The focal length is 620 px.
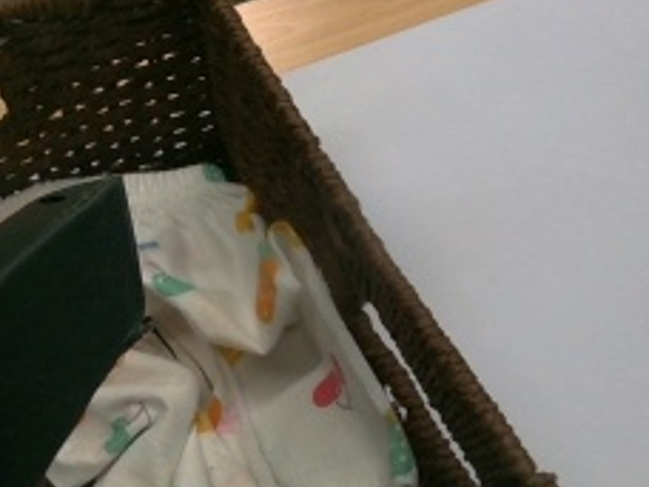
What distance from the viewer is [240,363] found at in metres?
0.268

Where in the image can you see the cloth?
[240,351]

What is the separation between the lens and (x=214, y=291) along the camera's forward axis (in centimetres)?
25.2

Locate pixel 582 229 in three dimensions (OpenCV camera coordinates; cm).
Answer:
(13.8, -0.8, 32.4)

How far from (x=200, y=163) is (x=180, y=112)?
0.120 feet

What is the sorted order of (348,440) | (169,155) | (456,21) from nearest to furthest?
(348,440) < (169,155) < (456,21)

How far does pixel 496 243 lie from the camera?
31.9 cm

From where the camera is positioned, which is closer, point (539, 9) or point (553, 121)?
point (553, 121)

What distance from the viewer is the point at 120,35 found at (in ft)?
0.866

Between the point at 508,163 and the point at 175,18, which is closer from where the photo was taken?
the point at 175,18

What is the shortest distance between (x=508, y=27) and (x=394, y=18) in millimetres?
83

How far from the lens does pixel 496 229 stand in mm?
325

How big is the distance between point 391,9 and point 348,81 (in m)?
0.104

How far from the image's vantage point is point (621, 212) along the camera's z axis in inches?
13.01

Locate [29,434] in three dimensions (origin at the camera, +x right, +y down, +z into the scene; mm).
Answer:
(-34, 22, 73)

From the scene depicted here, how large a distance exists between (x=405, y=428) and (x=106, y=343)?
144 millimetres

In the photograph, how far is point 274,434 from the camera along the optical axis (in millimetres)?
247

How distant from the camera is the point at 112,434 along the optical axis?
0.789 ft
